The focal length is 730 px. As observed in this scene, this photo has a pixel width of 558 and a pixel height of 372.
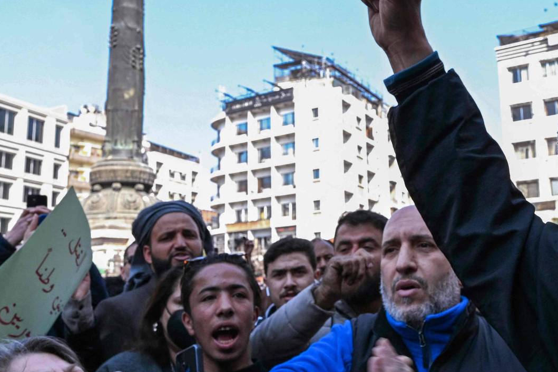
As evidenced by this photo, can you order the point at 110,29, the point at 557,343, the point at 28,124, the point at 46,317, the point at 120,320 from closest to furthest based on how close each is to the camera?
the point at 557,343
the point at 46,317
the point at 120,320
the point at 110,29
the point at 28,124

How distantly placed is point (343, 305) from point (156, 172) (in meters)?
15.2

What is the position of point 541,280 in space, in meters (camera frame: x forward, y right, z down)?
(1.88, 0.70, 0.25)

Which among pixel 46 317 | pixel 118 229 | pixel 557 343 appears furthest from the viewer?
pixel 118 229

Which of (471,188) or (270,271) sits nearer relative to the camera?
(471,188)

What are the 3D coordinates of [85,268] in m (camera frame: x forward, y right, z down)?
(3.95, -1.04, 0.45)

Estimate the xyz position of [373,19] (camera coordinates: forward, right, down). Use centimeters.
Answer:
(223, 29, -50)

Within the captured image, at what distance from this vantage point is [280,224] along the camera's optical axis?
6768 cm

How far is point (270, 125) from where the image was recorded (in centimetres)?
7046

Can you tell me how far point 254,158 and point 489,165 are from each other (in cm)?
6956

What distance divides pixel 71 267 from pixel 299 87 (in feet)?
211

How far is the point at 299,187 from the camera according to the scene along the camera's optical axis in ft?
217

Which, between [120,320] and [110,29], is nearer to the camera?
[120,320]

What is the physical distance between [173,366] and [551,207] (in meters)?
48.5

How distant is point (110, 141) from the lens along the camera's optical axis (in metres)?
18.7

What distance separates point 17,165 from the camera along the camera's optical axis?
67.7 meters

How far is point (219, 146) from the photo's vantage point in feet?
246

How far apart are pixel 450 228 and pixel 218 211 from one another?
72024 mm

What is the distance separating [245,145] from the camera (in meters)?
72.7

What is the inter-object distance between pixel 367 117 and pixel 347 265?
65876 mm

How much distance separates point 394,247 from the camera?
3.05m

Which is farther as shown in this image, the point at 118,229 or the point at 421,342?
the point at 118,229

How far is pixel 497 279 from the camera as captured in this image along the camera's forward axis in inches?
75.5
